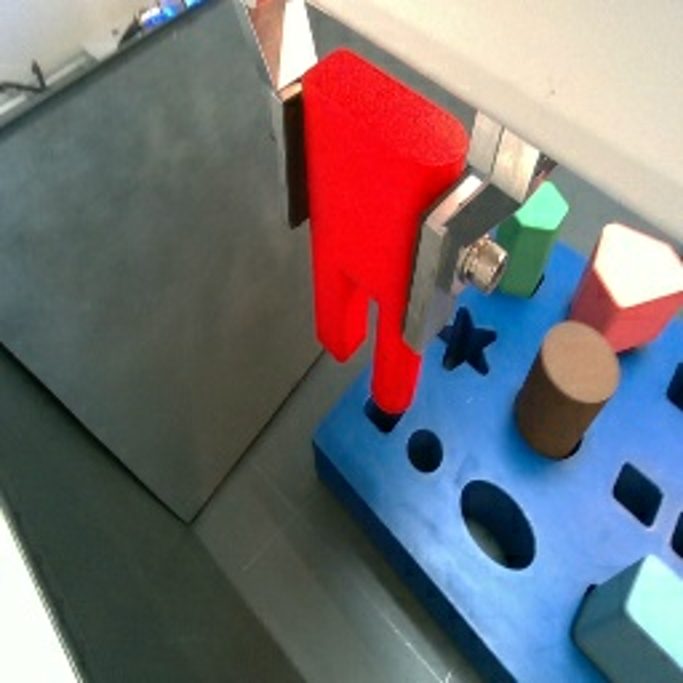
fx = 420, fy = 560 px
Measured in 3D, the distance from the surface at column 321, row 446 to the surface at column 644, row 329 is 21 centimetres.
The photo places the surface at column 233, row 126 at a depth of 31 centimetres.
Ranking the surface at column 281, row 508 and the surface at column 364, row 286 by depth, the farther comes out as the surface at column 281, row 508.
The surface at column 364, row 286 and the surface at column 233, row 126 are 21 centimetres apart.
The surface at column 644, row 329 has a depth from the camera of 26 centimetres.
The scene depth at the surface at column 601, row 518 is 24 centimetres.
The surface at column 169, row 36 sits 29 centimetres from the camera.
